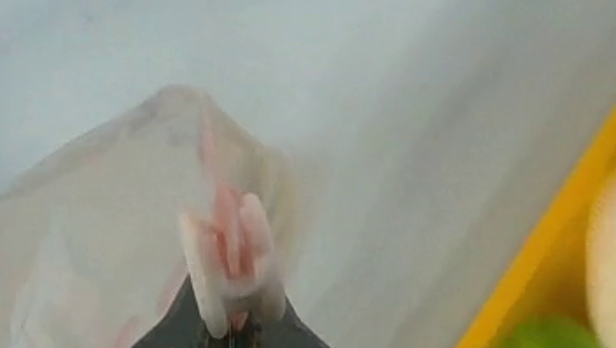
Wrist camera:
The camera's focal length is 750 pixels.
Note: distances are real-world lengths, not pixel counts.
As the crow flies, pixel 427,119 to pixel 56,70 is 28.9 cm.
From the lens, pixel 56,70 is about 57.9 cm away.
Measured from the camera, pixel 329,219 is 49.1 cm away.
